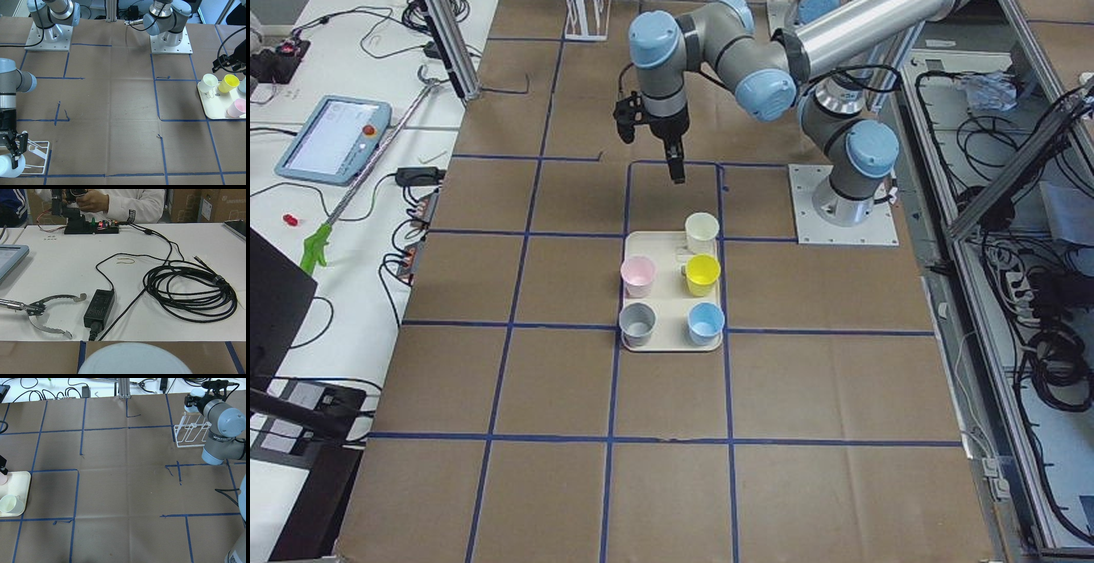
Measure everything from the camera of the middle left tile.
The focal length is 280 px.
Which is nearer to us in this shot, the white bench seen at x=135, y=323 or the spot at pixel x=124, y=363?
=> It's the spot at pixel x=124, y=363.
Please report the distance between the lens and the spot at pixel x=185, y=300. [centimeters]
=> That's 65.9 centimeters.
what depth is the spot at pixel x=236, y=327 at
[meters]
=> The camera is 0.602 meters from the spot at pixel x=236, y=327.
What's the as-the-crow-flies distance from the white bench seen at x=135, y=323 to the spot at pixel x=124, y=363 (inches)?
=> It comes to 18.7 inches.
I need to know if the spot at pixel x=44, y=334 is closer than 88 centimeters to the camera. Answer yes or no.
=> yes
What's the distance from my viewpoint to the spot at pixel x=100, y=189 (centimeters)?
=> Looks like 126.3 centimeters.
